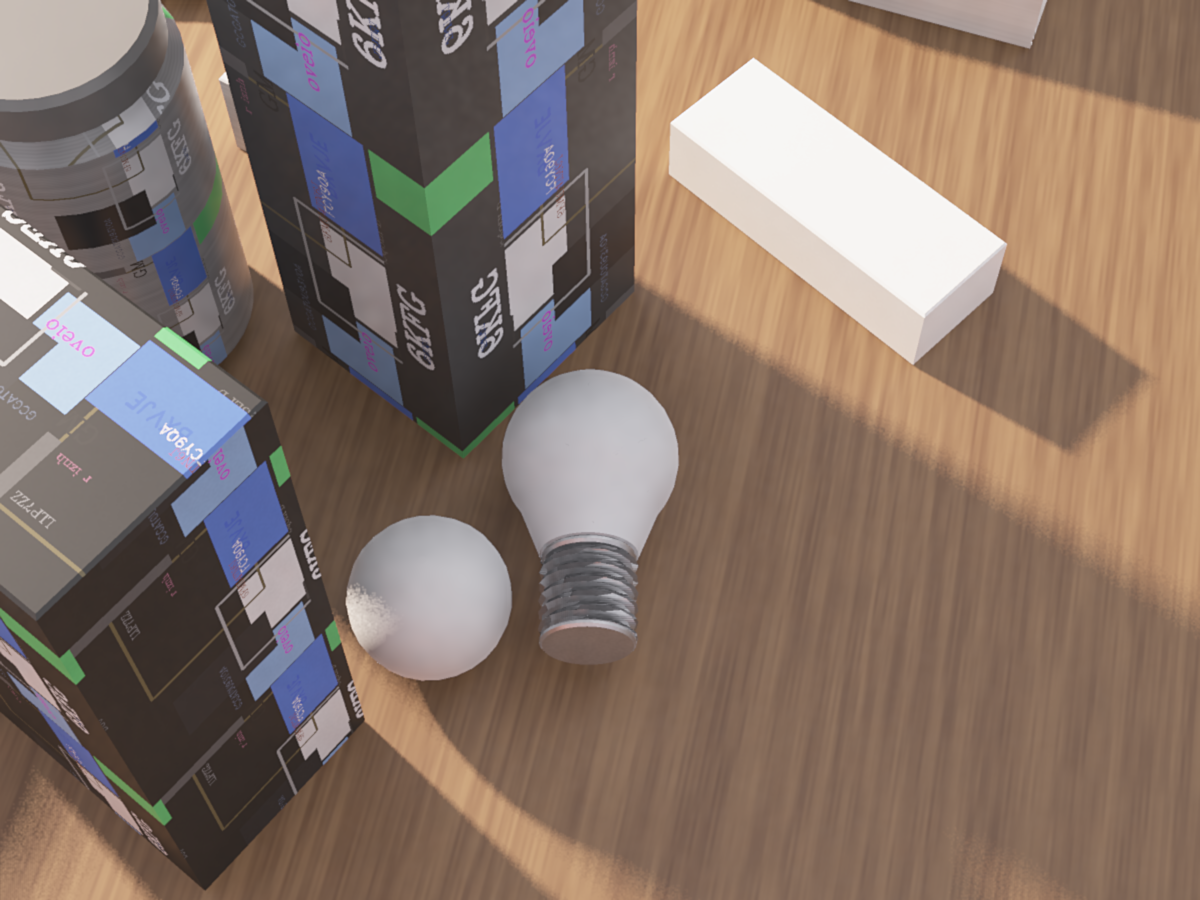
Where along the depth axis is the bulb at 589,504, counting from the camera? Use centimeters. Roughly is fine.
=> 48
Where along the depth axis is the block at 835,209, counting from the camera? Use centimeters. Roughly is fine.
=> 55
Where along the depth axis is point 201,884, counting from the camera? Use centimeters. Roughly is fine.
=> 47
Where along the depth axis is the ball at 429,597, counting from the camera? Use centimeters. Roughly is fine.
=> 47
